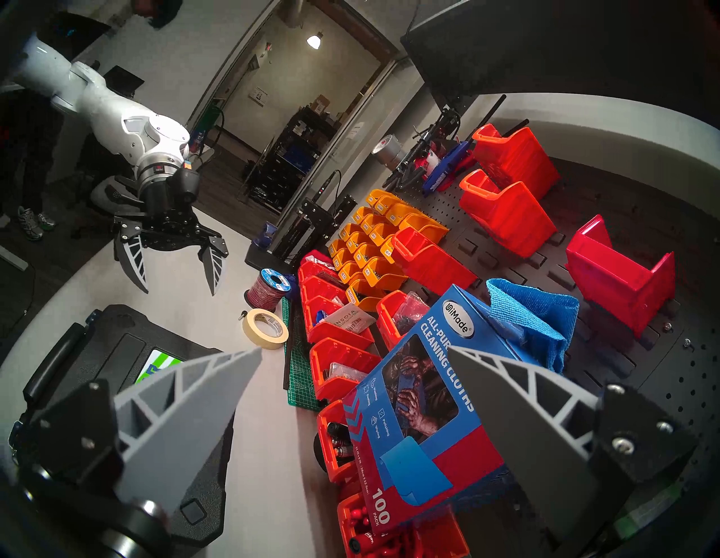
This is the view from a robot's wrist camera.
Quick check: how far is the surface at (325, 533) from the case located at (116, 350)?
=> 39.3 cm
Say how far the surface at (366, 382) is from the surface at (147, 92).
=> 265.8 cm
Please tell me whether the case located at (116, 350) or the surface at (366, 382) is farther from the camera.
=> the surface at (366, 382)
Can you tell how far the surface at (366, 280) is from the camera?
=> 75.4 cm
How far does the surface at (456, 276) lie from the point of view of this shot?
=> 51.9 cm
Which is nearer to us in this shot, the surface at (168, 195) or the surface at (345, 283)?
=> the surface at (168, 195)
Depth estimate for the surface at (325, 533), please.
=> 35.8 cm
